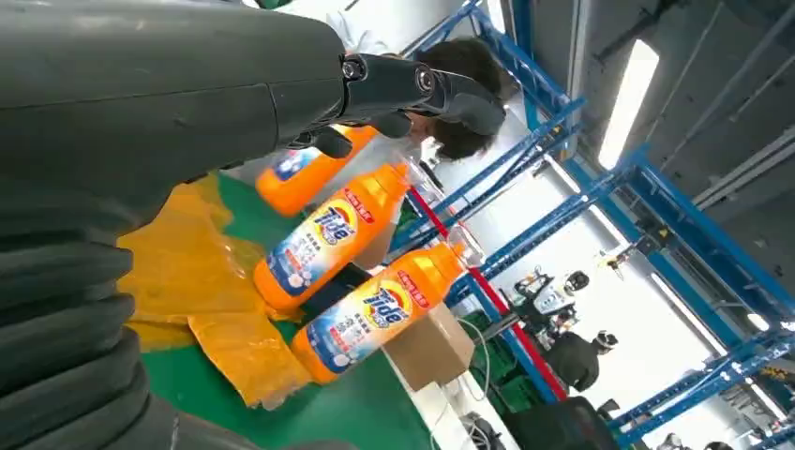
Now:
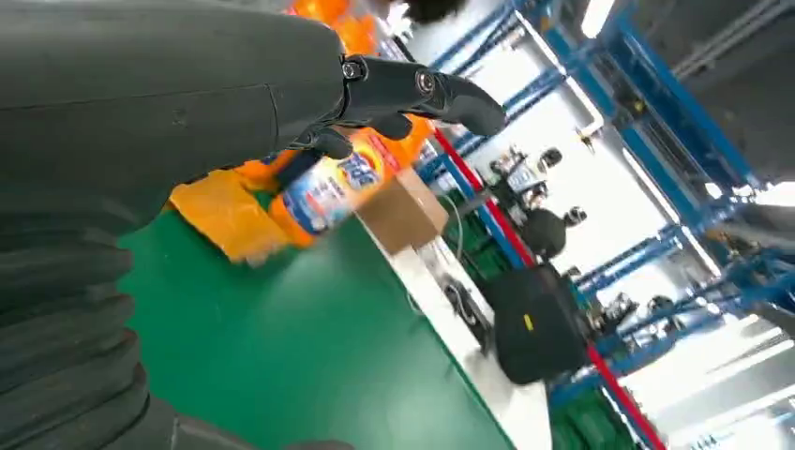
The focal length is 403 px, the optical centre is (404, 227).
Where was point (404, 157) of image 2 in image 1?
[433, 293]
